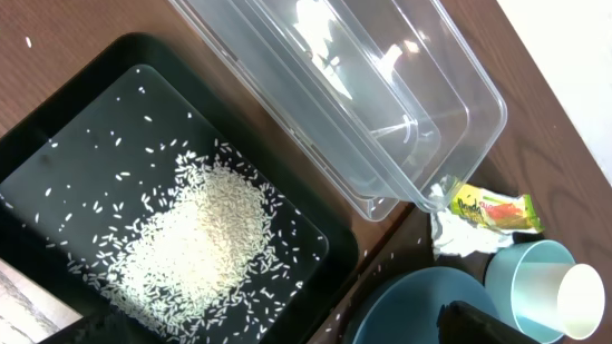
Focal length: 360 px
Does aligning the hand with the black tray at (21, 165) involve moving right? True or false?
False

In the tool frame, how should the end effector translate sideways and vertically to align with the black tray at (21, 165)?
Left: 0.195 m, down: 0.027 m

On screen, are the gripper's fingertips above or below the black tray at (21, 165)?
Below

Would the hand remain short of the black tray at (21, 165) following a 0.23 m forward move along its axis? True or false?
False

